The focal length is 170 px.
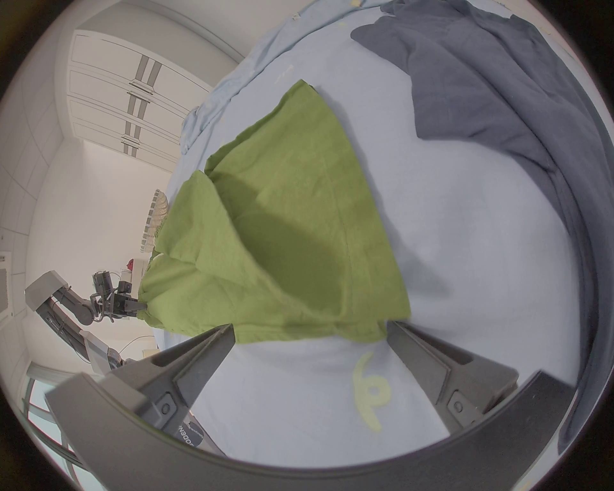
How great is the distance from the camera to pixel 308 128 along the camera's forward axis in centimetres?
13.4

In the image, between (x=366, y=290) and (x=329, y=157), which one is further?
(x=329, y=157)

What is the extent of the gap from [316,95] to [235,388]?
12.78 inches

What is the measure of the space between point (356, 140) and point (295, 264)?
105mm

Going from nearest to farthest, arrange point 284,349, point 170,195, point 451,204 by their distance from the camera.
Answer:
point 451,204, point 284,349, point 170,195

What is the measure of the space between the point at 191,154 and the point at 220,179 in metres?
0.62

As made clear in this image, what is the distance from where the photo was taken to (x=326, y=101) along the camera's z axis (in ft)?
0.46

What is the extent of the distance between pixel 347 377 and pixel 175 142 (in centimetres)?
212.3

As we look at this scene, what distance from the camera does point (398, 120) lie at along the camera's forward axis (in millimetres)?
93

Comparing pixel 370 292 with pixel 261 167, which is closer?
pixel 370 292

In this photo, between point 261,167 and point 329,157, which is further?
point 261,167

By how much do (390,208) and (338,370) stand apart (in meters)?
0.10

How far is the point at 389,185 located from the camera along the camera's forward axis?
0.09 m

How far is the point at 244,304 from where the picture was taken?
0.436 feet

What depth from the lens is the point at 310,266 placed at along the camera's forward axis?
0.348 ft

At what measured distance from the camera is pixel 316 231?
0.356ft

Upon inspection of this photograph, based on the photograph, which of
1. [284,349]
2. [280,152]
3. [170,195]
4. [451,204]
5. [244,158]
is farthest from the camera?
[170,195]

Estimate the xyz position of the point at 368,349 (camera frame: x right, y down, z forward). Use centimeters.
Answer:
(3.5, 5.7, 7.8)

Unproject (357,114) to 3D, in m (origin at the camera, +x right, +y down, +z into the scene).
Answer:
(0.045, -0.113, 0.116)

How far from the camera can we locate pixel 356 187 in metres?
0.10

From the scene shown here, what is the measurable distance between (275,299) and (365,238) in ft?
0.25

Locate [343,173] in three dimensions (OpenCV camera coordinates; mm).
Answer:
(25, -49, 105)

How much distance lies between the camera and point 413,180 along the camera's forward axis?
0.08 m
